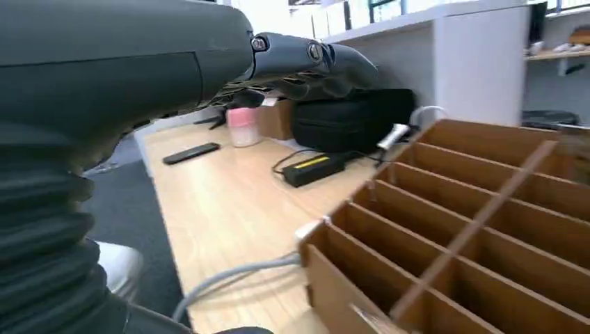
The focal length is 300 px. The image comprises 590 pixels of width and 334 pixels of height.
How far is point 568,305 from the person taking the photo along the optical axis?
0.141m

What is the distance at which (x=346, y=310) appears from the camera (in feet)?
0.668

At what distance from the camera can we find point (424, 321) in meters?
0.167

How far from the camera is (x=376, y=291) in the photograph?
0.208 meters

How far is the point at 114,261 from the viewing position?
0.943 m
